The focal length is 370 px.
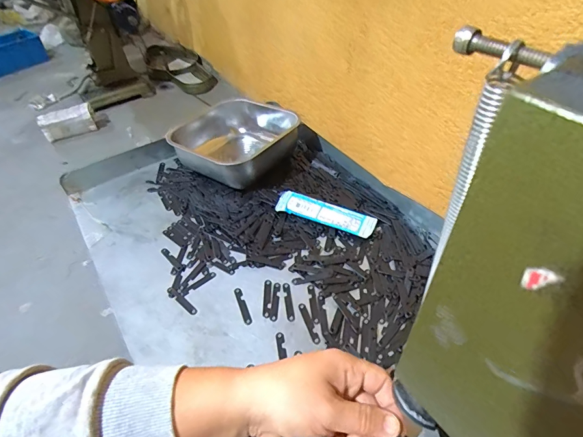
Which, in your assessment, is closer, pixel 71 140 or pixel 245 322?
pixel 245 322

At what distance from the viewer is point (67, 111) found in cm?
205.7

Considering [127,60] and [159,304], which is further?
[127,60]

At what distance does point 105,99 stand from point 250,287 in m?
2.28

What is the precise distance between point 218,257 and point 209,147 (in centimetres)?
24.3

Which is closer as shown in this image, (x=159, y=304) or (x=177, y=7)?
(x=159, y=304)

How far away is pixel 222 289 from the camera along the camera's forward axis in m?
0.45

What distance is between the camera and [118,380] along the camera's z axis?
0.913ft

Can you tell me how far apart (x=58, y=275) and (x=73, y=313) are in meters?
0.21

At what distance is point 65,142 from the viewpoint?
6.875 ft

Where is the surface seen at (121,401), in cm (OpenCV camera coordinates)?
(-12.3, 13.2, 26.6)

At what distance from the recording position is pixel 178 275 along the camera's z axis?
0.47 meters

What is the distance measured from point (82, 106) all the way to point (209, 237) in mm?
2038

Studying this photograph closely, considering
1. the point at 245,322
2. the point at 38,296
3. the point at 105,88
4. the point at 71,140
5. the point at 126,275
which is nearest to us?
the point at 245,322

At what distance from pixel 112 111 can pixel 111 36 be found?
0.42 meters

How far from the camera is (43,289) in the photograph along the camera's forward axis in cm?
148.7

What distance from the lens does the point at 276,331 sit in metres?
0.41

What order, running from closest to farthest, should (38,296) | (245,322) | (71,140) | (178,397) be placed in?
(178,397) → (245,322) → (38,296) → (71,140)

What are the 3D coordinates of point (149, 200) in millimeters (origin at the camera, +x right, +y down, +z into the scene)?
(-224, -28, 583)

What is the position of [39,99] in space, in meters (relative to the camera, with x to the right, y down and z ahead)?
(-1.467, -0.691, 2.139)

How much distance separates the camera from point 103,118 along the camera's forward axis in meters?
2.17

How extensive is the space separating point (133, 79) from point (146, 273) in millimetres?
2295

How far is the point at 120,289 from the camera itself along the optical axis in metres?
0.46
